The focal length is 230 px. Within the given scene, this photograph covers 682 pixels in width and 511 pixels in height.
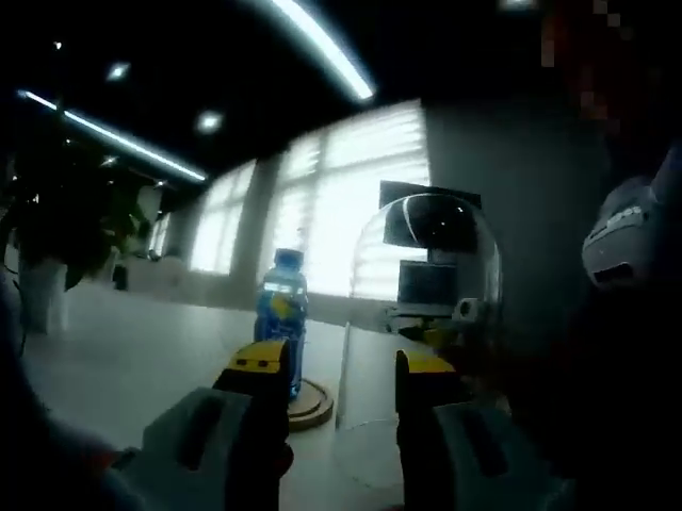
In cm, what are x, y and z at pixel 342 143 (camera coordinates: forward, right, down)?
(225.5, -3.4, -111.3)

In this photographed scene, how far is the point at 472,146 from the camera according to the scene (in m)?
1.49

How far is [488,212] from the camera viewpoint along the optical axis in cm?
130.9

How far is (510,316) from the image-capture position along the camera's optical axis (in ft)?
3.44

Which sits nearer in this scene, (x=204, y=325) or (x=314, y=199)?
(x=204, y=325)

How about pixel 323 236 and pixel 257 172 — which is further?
pixel 257 172

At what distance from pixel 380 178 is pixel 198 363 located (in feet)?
6.08

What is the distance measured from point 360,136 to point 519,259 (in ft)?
6.12

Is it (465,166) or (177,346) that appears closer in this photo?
(177,346)

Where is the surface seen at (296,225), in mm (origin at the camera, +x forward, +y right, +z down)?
(2210, -489, -213)

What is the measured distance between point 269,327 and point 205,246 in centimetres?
361.2

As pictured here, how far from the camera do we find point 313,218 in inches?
83.70

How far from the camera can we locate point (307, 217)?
2172 millimetres

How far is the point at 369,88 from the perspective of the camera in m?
1.77

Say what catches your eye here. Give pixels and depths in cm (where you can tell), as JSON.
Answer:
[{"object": "clear glass dome cover", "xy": [421, 319]}, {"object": "blue Mizone bottle", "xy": [281, 319], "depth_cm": 26.1}]

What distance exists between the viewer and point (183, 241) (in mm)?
3829

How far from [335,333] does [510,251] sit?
46.30 inches

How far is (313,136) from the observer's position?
2.55m
